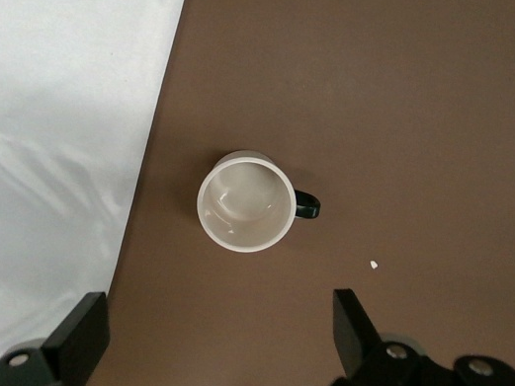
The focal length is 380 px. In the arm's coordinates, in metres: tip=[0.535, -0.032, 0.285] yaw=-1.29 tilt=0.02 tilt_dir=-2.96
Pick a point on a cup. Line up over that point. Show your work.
Cup: pixel (249, 203)
Where the gripper would land: (235, 175)
Gap right in the picture ~ 0.016 m
Gap up in the picture ~ -0.035 m
Picture right, in the arm's axes = (cos(yaw), sin(yaw)) = (cos(-1.29), sin(-1.29)) = (0.277, -0.961)
Picture up, in the arm's axes = (-sin(yaw), cos(yaw)) = (0.961, 0.277)
Move = gap right * picture right + gap up * picture up = 0.016 * (0.277, -0.961) + (-0.035) * (0.961, 0.277) = (-0.029, -0.025) m
Target = tip + move = (0.535, -0.032) + (-0.029, -0.025) = (0.506, -0.057) m
Distance to move = sqrt((-0.029)**2 + (-0.025)**2) = 0.038 m
Lined up before the move (within 0.02 m)? 0.038 >= 0.02, so no
